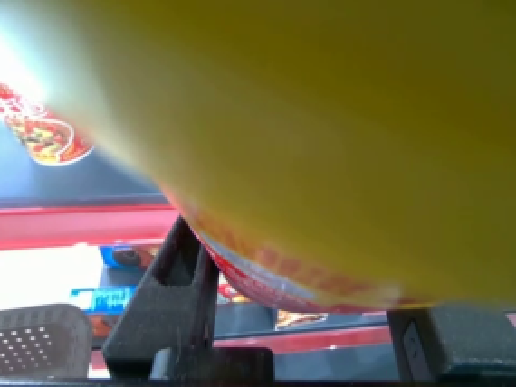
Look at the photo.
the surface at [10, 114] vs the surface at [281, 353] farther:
The surface at [281, 353]
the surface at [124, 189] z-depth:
13.1 in
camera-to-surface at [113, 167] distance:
13.8 in
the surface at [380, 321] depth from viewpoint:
27.0 in
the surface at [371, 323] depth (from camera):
27.0 in
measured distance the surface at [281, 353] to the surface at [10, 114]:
23.0 in
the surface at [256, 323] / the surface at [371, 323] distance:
9.1 in
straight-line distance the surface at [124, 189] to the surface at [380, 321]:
22.6 in
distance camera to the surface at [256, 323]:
25.9 in
